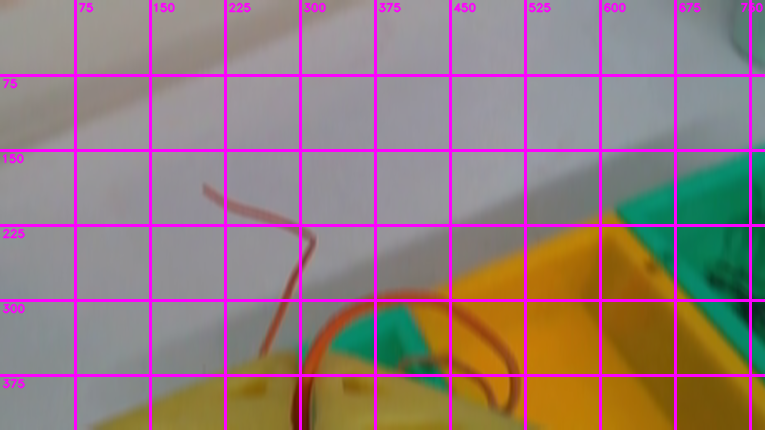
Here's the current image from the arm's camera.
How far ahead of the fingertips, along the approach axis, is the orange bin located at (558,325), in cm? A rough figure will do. Approximately 23 centimetres
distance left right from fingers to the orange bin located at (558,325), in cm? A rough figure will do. Right by 15 centimetres
